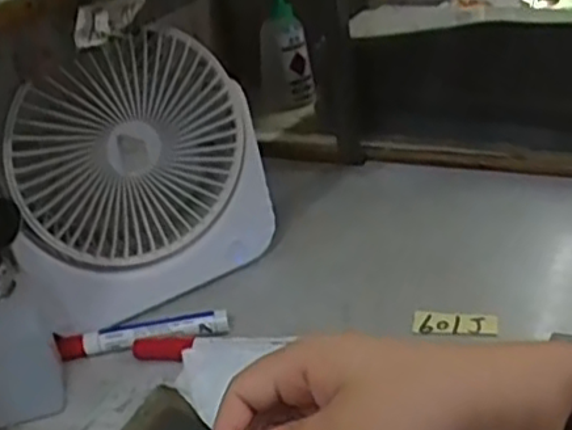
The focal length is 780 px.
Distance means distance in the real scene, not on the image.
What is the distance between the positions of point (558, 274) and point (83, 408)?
341 millimetres

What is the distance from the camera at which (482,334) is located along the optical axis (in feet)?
1.66

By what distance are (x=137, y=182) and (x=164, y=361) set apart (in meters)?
0.12

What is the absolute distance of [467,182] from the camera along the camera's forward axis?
0.71 m

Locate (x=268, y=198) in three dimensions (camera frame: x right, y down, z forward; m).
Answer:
(-0.013, -0.013, 0.615)

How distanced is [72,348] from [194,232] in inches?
4.65

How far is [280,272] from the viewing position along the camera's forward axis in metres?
0.61

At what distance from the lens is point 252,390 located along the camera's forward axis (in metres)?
0.36

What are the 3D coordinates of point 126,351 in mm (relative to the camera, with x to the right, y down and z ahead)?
(-109, 94, 542)

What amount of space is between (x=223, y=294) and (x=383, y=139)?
307 millimetres

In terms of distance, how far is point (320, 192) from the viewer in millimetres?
691

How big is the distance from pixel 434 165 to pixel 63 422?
1.378ft

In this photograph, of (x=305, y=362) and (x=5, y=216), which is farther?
(x=5, y=216)

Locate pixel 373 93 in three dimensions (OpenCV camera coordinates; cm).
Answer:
(8.9, -12.3, 79.5)

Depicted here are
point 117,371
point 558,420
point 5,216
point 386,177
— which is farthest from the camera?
point 386,177

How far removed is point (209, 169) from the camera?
1.917ft

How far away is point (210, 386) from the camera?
1.544ft

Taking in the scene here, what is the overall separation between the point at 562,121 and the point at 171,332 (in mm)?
430

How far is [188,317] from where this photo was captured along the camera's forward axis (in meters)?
0.55

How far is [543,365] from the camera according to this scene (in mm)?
339

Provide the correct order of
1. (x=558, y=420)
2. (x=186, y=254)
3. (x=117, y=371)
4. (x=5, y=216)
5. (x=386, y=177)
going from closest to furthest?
(x=558, y=420), (x=5, y=216), (x=117, y=371), (x=186, y=254), (x=386, y=177)

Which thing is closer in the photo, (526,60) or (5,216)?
(5,216)

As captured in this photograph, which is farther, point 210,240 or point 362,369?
point 210,240
